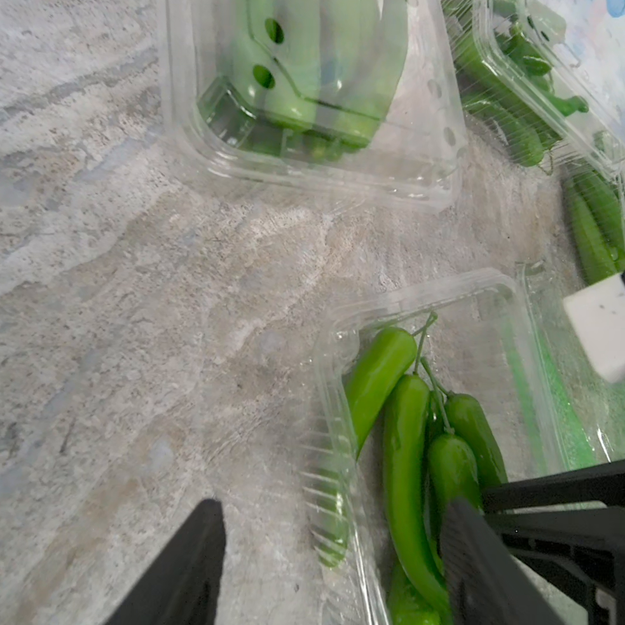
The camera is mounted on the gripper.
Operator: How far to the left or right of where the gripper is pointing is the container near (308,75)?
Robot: Left 0.011 m
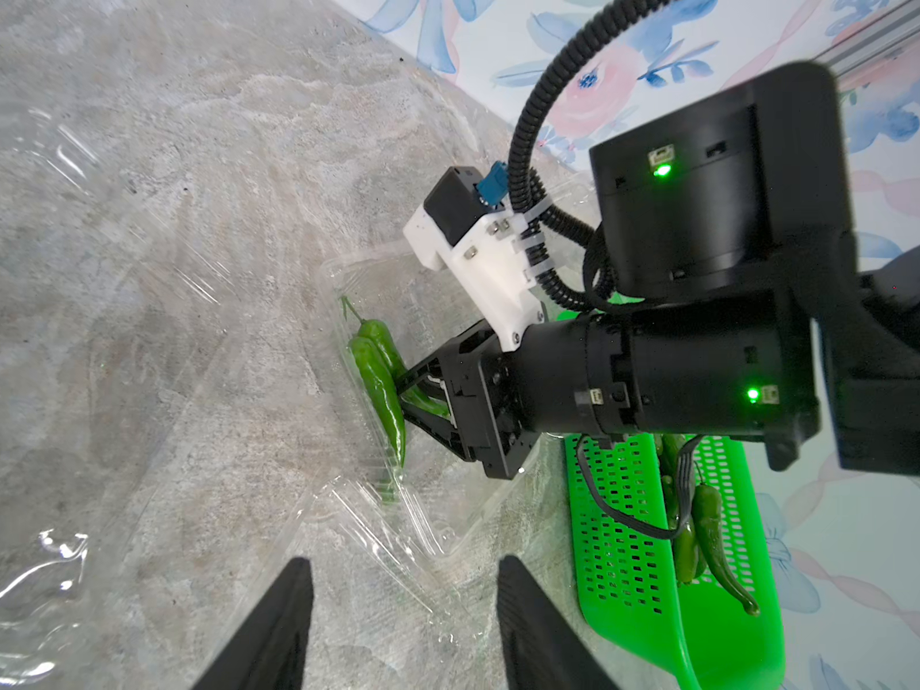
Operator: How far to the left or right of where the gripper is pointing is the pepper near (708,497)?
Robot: Right 0.284 m
